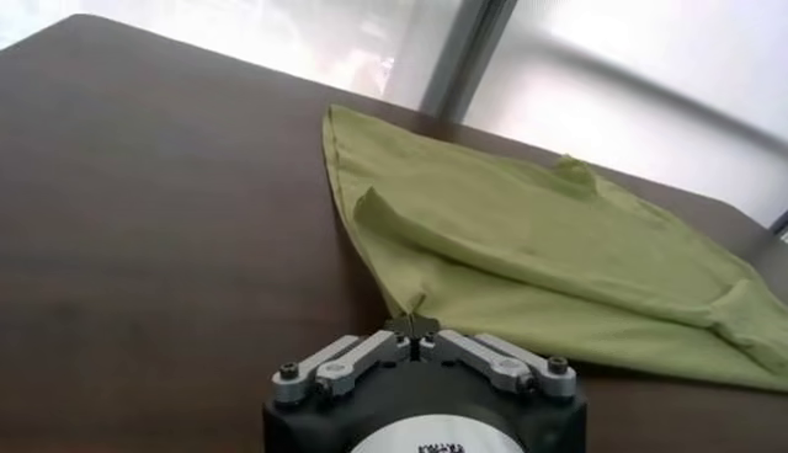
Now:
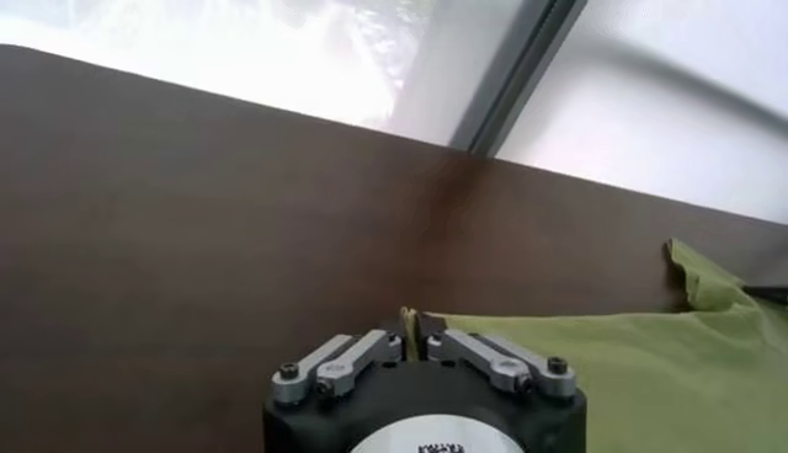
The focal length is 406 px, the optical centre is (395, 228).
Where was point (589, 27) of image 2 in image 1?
[521, 25]
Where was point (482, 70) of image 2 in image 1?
[433, 58]
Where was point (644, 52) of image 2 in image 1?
[573, 48]
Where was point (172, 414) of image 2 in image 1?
[169, 158]
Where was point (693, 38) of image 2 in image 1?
[615, 37]
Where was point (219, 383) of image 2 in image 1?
[197, 155]
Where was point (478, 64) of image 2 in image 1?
[429, 52]
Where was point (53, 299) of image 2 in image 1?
[112, 110]
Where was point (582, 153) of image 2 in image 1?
[534, 136]
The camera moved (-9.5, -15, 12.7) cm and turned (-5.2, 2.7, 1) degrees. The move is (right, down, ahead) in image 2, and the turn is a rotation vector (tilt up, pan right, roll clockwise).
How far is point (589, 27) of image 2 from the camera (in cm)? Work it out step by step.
In image 1: (521, 25)
Lens distortion: small
Corrected for the turn = (521, 25) rotated by (5.2, -2.7, -1) degrees = (502, -22)
Parallax in x = 502 - 589 = -87 px
Pixels from centre = 502 - 395 = 107 px
Depth = (focal length * move right - pixels from centre * move ahead) / parallax = (406 * (-9.5) - 107 * 12.7) / (-87) = (-3857 - 1358.9) / (-87) = -5215.9 / (-87) = 60.0 cm
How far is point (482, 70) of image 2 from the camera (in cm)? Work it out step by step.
In image 1: (433, 58)
Lens distortion: small
Corrected for the turn = (433, 58) rotated by (5.2, -2.7, -1) degrees = (412, 13)
Parallax in x = 412 - 482 = -70 px
Pixels from centre = 412 - 395 = 17 px
Depth = (focal length * move right - pixels from centre * move ahead) / parallax = (406 * (-9.5) - 17 * 12.7) / (-70) = (-3857 - 215.9) / (-70) = -4072.9 / (-70) = 58.2 cm
